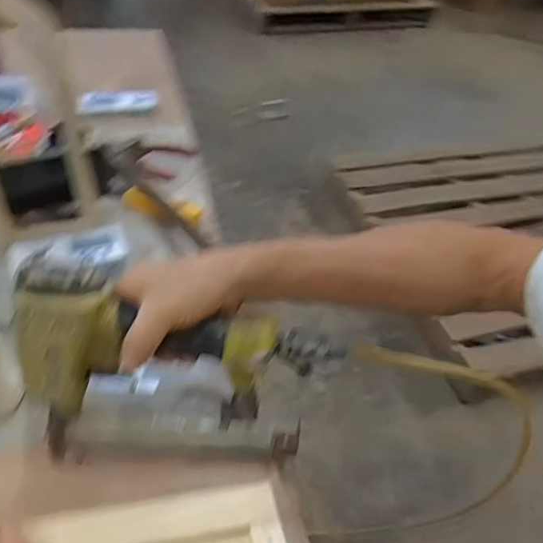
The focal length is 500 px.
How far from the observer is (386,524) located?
1.068 meters

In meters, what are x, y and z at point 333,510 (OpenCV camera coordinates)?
(0.137, 0.537, 1.075)

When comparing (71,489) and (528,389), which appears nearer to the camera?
(71,489)

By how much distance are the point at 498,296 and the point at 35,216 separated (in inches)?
19.98

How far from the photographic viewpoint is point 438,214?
192.1 centimetres

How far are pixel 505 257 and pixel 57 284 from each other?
1.057ft

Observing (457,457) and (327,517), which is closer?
(327,517)

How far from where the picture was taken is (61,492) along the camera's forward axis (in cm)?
38.3

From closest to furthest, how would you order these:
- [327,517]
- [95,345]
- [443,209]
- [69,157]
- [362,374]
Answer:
1. [95,345]
2. [69,157]
3. [327,517]
4. [362,374]
5. [443,209]

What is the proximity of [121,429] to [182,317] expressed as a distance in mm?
121

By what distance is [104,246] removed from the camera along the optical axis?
0.578 meters

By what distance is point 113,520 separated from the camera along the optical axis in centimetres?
36.4

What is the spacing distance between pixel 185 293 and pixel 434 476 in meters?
1.054

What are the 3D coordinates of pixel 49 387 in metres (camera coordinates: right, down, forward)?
(-0.169, 0.088, 0.360)

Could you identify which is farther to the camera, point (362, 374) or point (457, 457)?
point (362, 374)

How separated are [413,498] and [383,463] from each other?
10.8 cm

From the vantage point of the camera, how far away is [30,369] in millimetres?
351

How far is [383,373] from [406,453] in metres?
0.236

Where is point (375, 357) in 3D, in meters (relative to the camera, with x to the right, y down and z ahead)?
(0.282, 0.240, 1.380)

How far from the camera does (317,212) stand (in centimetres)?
196.2

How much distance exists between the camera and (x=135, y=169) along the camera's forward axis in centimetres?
75.6

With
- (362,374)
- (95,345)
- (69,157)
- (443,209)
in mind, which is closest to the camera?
(95,345)

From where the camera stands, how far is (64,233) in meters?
0.591
